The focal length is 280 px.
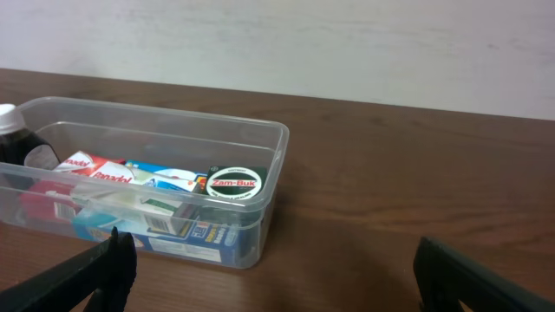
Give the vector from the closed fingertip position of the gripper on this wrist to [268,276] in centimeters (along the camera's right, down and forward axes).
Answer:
(-0.6, 8.1, 17.2)

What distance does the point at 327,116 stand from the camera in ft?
1.755

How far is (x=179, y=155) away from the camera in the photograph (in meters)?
0.363

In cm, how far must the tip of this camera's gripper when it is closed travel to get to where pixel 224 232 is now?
15.5

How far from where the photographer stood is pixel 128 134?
35.7 cm

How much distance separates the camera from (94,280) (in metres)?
0.074

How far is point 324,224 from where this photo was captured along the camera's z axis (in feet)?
1.051

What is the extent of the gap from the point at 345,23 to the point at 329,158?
0.265m

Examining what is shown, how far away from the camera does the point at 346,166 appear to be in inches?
16.17

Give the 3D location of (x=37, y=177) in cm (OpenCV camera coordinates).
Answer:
(-21.0, 2.0, 24.6)

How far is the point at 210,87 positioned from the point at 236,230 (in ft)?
1.532

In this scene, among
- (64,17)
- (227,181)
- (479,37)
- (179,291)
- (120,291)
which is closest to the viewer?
(120,291)

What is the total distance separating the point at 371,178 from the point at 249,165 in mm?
170

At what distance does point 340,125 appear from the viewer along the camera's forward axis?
51.1 cm

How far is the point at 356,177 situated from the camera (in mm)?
391

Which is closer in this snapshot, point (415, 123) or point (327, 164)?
point (327, 164)

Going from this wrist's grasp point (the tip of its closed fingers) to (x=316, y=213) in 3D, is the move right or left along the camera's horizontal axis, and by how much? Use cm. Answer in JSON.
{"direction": "right", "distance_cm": 4.9}

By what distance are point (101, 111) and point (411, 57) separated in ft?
1.714

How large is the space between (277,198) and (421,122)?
0.342 metres

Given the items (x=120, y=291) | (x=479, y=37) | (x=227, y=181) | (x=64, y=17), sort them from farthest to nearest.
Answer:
(x=64, y=17) > (x=479, y=37) > (x=227, y=181) > (x=120, y=291)

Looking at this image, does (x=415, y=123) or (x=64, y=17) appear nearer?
(x=415, y=123)

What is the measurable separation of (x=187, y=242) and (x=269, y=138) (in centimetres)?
13.8

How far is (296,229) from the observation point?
315 mm

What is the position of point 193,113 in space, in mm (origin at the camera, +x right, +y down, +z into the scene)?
(-95, -48, 329)

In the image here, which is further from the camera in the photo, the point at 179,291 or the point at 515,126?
the point at 515,126

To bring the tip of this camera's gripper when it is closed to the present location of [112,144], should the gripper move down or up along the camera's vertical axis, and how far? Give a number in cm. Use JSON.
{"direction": "up", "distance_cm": 4.9}

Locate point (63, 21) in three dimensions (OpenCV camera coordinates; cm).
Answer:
(-46.1, -29.2, 60.7)
